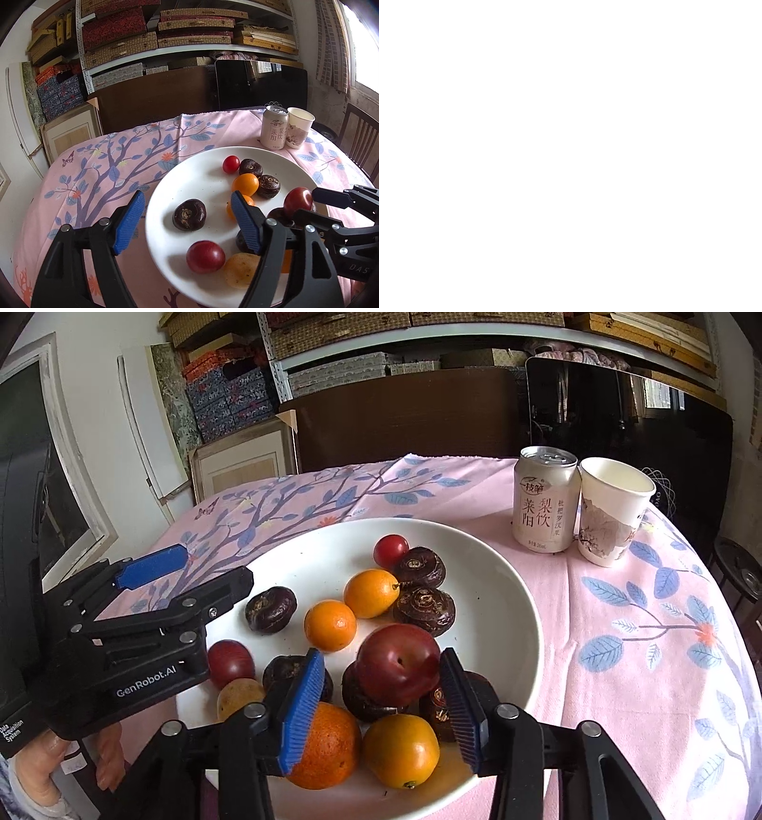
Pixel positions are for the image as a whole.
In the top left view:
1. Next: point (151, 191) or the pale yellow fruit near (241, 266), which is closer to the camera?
pale yellow fruit near (241, 266)
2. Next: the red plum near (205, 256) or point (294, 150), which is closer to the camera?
red plum near (205, 256)
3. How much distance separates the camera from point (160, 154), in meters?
0.328
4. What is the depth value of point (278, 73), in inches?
34.4
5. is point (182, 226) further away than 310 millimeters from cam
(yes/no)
no
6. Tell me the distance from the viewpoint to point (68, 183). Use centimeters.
27.7
